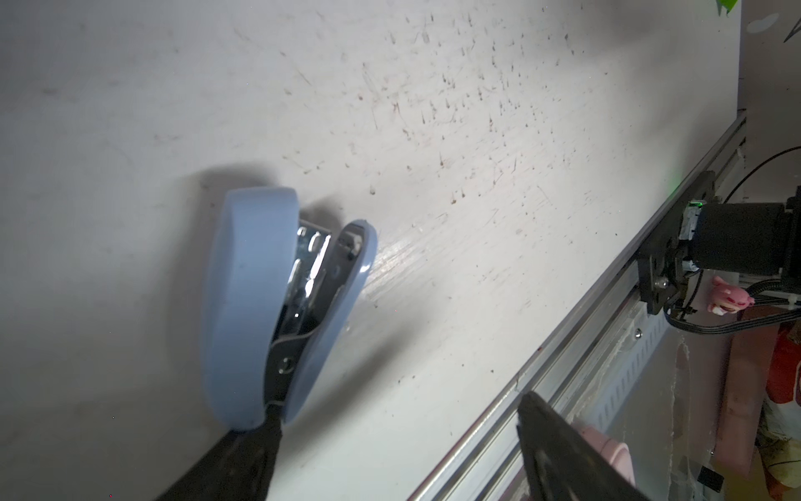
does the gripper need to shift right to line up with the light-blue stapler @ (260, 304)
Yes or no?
No
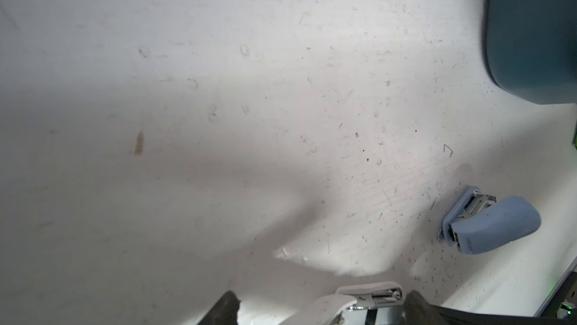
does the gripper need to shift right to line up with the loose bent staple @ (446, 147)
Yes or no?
Yes
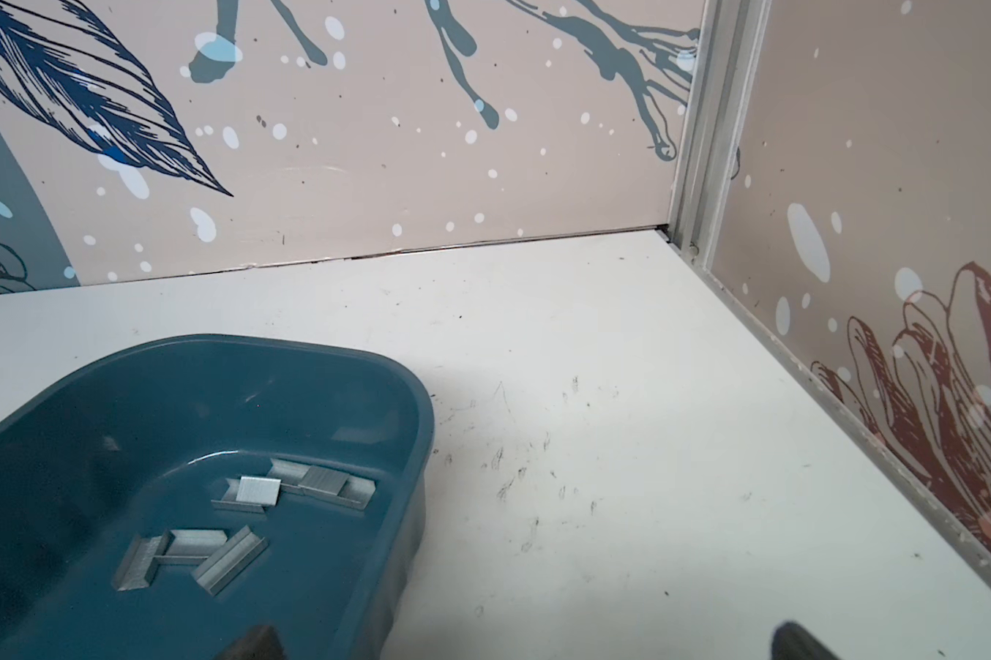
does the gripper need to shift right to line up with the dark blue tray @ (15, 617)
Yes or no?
No
